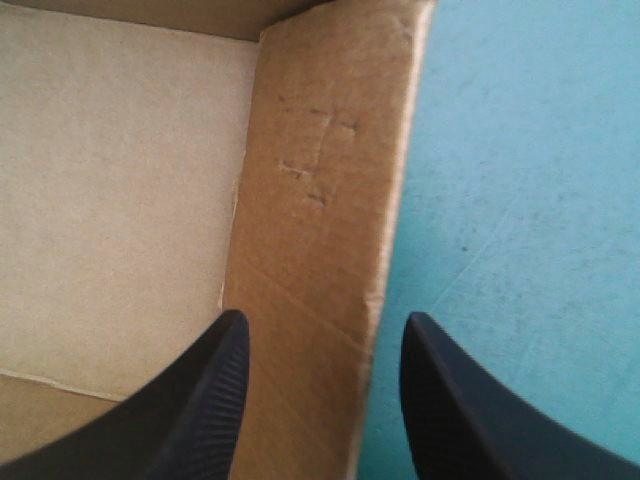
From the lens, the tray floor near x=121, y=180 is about 23.1 cm away.
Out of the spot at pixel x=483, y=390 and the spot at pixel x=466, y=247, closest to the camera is the spot at pixel x=483, y=390.
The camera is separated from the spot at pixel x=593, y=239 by 21.4 cm.
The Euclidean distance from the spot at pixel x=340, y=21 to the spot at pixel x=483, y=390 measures 10.9 cm.
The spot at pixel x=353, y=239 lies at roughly 12.8 cm from the camera.
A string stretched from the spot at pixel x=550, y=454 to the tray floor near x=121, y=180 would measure 21.1 cm.
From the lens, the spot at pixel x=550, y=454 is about 6.6 cm away.
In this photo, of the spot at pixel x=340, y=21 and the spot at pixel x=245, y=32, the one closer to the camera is the spot at pixel x=340, y=21.
